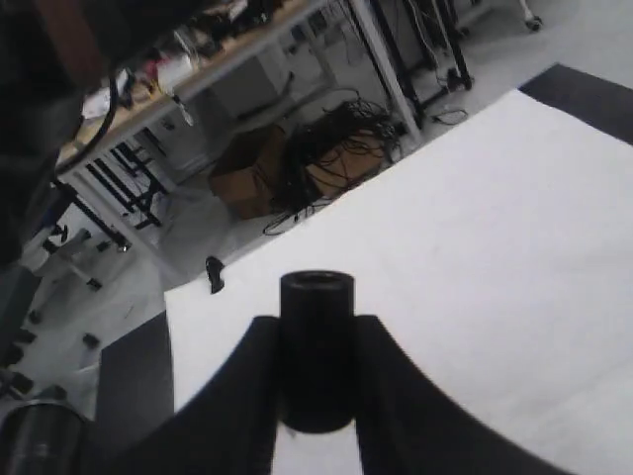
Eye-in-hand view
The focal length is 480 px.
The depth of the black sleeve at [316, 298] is 0.1 m.
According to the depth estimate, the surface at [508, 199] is 0.5 m from the camera.
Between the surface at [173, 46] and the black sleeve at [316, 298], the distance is 1.9 m.
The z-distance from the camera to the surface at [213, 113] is 3.3 m.
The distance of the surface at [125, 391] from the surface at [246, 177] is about 1.4 m.
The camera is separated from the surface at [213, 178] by 2.0 m.
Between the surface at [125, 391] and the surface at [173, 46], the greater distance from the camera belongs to the surface at [173, 46].
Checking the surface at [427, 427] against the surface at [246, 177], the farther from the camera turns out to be the surface at [246, 177].
